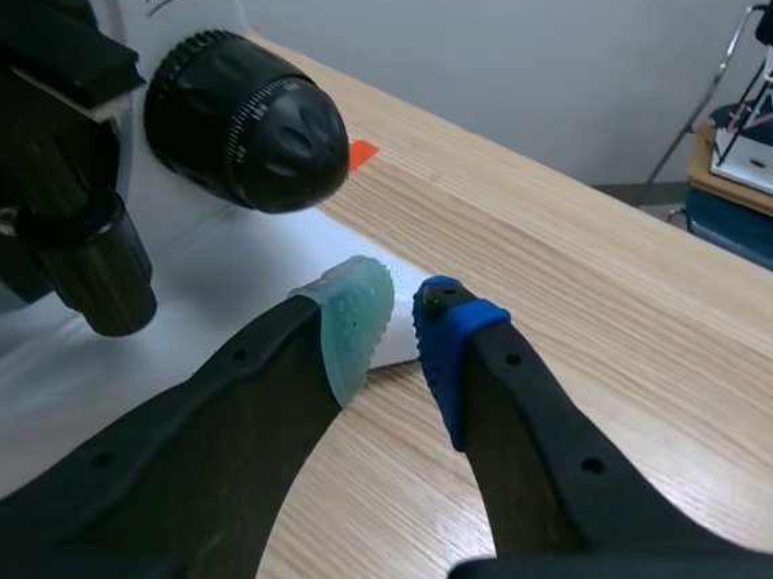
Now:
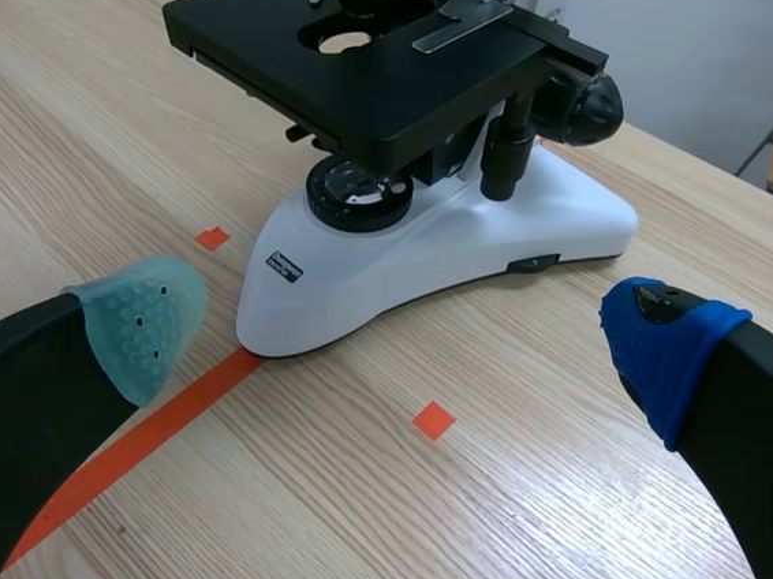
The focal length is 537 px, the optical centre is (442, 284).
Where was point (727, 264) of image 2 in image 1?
[604, 344]
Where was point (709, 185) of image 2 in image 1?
[584, 217]
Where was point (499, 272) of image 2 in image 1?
hidden
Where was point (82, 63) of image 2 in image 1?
out of view
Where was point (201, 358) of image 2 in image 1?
out of view
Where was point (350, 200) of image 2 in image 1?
out of view
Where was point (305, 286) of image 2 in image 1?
out of view
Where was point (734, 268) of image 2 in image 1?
[614, 350]
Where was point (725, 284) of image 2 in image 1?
[600, 380]
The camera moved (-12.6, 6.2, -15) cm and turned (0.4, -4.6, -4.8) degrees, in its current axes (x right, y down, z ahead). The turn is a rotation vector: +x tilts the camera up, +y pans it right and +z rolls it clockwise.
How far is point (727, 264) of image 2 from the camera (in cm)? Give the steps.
In image 1: (604, 344)
Lens distortion: small
Without the rotation = (604, 344) rotated by (-0.4, 4.6, 4.8) degrees = (646, 365)
Parallax in y = 365 - 264 = 101 px
Pixels from centre = 365 - 284 = 81 px
Depth = (focal length * move down - pixels from centre * move ahead) / parallax = (537 * 6.2 - 81 * (-15)) / 101 = (3329.4 - (-1215)) / 101 = 4544.4 / 101 = 45.0 cm
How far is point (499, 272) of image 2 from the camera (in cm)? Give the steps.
In image 1: hidden, so can't triangulate
Depth by eye ≈ 38.8 cm
